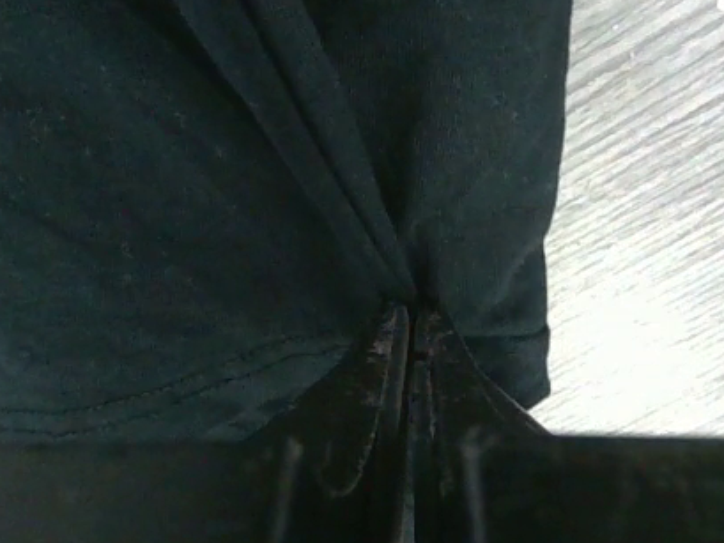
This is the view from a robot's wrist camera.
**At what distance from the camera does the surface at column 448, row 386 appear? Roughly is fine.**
roughly 10 centimetres

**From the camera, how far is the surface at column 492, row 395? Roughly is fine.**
roughly 10 centimetres

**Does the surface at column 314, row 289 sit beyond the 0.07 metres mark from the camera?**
yes

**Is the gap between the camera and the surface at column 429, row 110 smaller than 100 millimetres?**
no

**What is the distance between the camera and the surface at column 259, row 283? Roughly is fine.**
roughly 15 centimetres

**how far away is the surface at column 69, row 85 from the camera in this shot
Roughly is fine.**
roughly 13 centimetres

